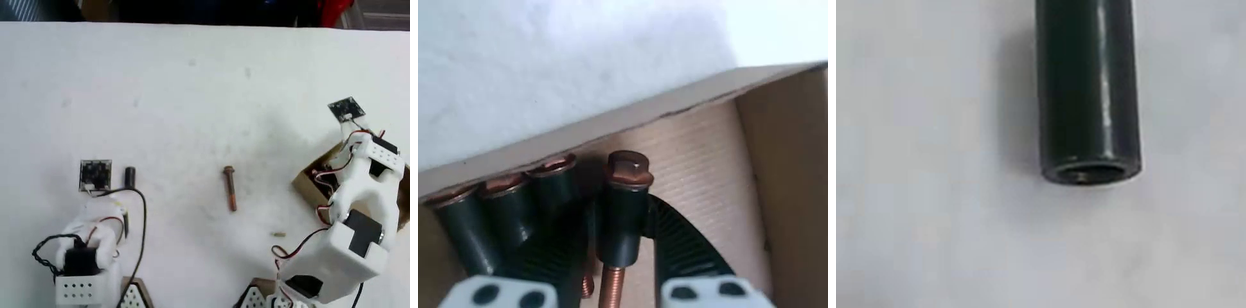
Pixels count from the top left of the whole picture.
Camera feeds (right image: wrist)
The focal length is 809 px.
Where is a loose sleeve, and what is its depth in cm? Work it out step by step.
Location: (1085, 80)
Edge pixels: (1038, 81), (1137, 78)
Size in the image = sqrt((1137 - 1038)^2 + (81 - 78)^2) = 99 px
Real size ≈ 1.8 cm
Distance = focal length * real size / size in the image = 809 * 1.8 / 99 = 14.7 cm
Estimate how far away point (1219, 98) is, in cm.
15.9
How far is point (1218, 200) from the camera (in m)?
0.15
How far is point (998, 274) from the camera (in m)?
0.15
